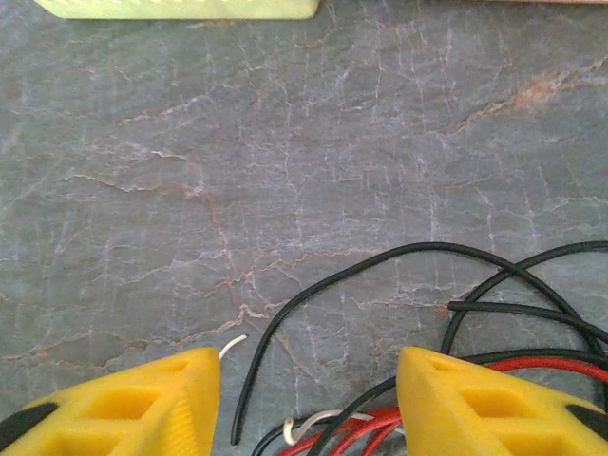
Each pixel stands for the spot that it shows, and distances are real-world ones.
Going straight from point column 109, row 301 to point column 392, row 202 covers 15.1 cm.
Looking through the camera, point column 392, row 202 is about 15.6 cm away.
The range from the camera to point column 538, row 169 is 14.2 cm.
The distance from the camera to point column 360, row 135 is 16.8 cm.
